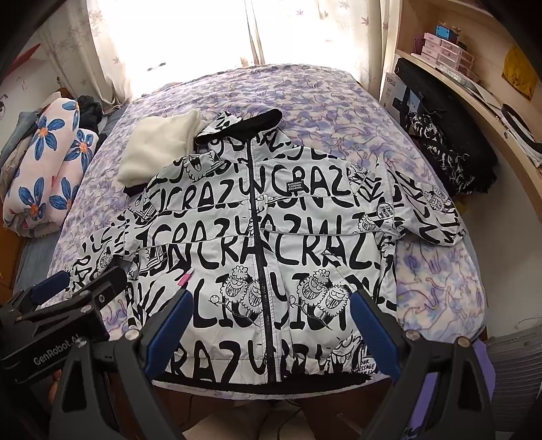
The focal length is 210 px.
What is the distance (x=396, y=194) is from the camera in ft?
1.37

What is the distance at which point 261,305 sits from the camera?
371 mm

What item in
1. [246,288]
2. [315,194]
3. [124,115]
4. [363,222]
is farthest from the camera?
[124,115]

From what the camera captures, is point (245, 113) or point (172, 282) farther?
point (245, 113)

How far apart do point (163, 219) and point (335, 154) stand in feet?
1.76

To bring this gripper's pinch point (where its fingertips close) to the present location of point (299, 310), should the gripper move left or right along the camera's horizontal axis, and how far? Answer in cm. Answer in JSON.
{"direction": "right", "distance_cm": 5.2}

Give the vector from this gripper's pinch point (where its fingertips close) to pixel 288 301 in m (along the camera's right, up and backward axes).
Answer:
(0.035, -0.096, -0.243)

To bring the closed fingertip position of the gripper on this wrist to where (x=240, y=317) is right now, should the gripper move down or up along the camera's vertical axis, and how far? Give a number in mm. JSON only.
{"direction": "down", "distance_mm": 123}

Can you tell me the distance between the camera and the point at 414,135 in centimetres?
84.4

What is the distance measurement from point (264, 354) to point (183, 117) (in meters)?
0.75

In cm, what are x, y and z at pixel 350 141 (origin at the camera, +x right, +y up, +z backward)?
(26.7, 29.4, -60.2)

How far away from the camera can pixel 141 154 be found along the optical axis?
54.7cm

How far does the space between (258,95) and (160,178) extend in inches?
22.97

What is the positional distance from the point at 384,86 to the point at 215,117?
127.9cm

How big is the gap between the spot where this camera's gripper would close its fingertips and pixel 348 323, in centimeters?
26.8

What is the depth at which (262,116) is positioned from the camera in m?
0.60

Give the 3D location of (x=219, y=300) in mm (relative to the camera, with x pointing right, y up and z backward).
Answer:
(-95, -132, -370)

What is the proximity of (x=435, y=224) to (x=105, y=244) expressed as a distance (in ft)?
3.07

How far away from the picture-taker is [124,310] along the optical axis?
1.290 feet

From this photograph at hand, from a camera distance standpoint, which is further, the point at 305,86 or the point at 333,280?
the point at 305,86

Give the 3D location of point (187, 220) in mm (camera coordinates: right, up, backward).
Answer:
(-215, 28, -513)

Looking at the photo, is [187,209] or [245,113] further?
[245,113]

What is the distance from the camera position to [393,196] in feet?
1.38

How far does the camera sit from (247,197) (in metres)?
0.54

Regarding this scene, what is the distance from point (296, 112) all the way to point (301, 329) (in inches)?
28.63

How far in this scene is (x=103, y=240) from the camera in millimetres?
490

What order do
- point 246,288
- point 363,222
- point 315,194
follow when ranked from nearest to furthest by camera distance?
point 246,288 → point 363,222 → point 315,194
